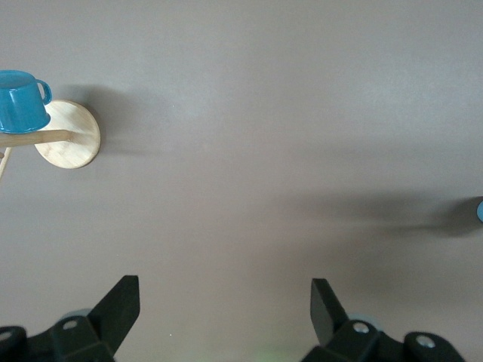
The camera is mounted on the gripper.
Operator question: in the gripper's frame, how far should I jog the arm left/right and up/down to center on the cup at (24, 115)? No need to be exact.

left: 31 cm, up: 14 cm

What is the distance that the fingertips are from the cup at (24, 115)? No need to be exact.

43 cm

